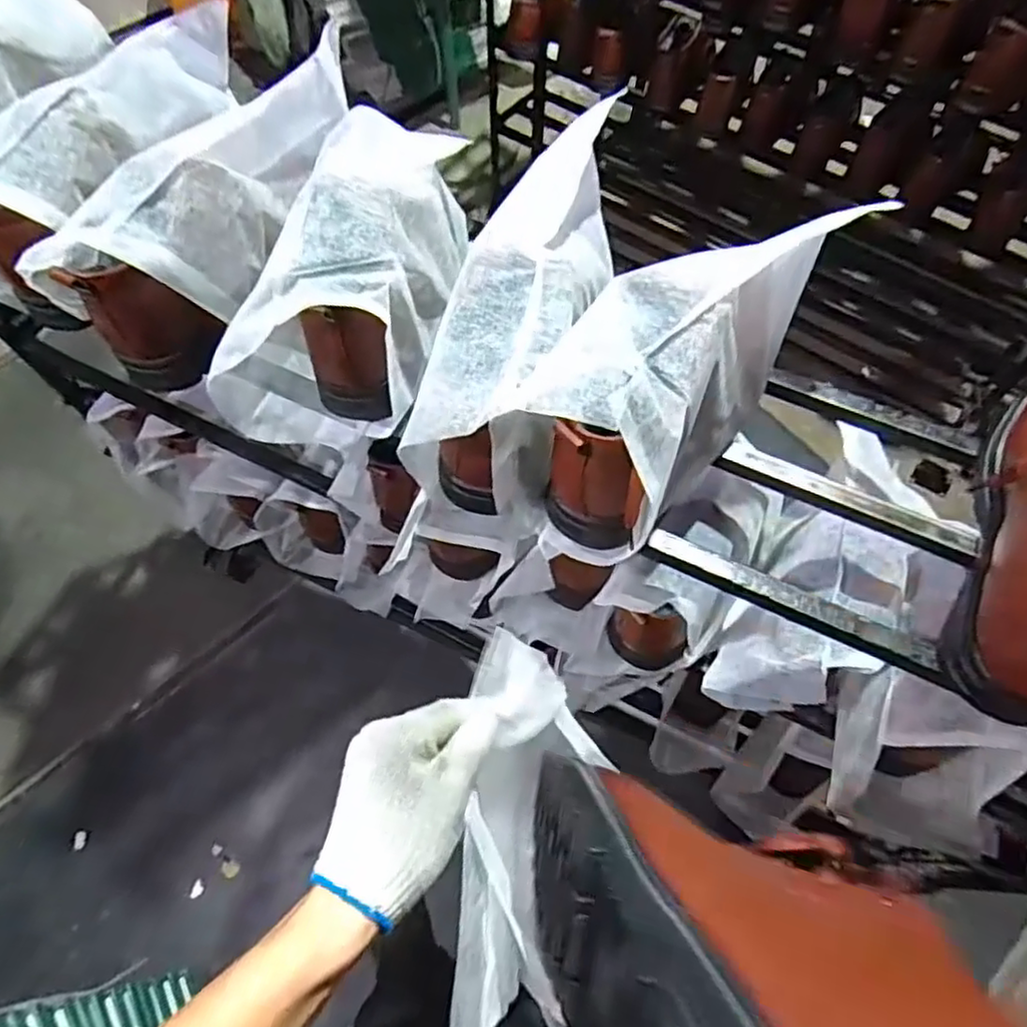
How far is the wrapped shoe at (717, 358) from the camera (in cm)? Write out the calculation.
Opposite edges: (890, 200), (575, 559)
True span parallel to the image plane ≈ 37.0 cm
Span in pixels = √((890 - 575)² + (559 - 200)²) = 478 px
Focal length ≈ 670 px
Distance = focal length × true span / span in pixels = 670 × 37.0 / 478 = 51.9 cm
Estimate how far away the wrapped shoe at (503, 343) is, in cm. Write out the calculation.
Opposite edges: (620, 91), (441, 543)
True span parallel to the image plane ≈ 39.4 cm
Span in pixels = √((620 - 441)² + (543 - 91)²) = 486 px
Distance = focal length × true span / span in pixels = 670 × 39.4 / 486 = 54.3 cm
